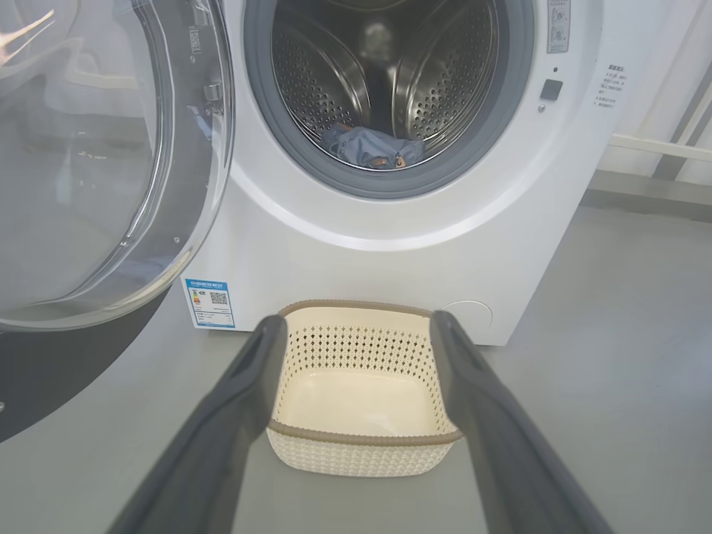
(1) The surface at (49, 363) is it farther from camera than the surface at (129, 452)?
Solution: no
(2) camera to the surface at (16, 469) longer than camera to the surface at (650, 338)?
Solution: no
(3) How do the surface at (419, 97) and the surface at (672, 478) compare, which is closer to the camera?
Solution: the surface at (672, 478)
(4) Please give distance of the surface at (672, 478) from the surface at (16, 469).
Solution: about 89.4cm
(5) Say how far the surface at (419, 97) is from the surface at (49, 363).
Solution: about 71.3cm
(6) What distance is there between the surface at (129, 452) and the surface at (650, 338)?
Solution: about 96.9cm
